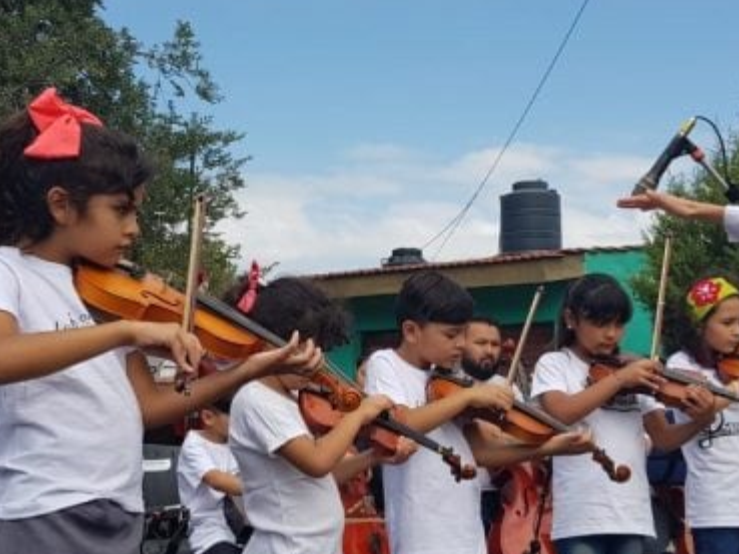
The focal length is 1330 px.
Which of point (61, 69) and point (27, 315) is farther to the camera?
point (61, 69)

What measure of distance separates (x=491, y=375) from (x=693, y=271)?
9.20m

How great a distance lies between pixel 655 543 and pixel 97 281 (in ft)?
15.1

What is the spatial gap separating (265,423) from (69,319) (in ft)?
3.92

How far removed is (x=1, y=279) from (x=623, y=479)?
286 cm

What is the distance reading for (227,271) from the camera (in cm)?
1514

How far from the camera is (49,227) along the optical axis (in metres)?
3.07

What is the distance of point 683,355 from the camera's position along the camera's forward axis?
5953 millimetres

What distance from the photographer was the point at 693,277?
15.3m

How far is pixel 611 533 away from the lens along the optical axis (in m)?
5.12

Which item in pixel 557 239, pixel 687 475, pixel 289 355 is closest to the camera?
pixel 289 355

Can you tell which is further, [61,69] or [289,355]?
[61,69]

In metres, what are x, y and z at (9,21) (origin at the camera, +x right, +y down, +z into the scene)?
(-3.72, -2.64, 13.72)

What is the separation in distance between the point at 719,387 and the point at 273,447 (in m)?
2.23

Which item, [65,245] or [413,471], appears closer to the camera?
[65,245]

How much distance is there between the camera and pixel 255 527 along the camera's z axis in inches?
165

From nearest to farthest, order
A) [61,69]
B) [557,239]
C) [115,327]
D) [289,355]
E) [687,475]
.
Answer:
[115,327] < [289,355] < [687,475] < [61,69] < [557,239]

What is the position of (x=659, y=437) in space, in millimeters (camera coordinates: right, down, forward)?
(1226, 677, 5597)

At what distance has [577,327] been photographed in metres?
5.53

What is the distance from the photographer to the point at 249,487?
4.21 m

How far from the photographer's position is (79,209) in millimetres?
3043

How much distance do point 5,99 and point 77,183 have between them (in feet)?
35.6

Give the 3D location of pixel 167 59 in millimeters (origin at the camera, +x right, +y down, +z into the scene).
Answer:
(-2260, -2439, 14854)
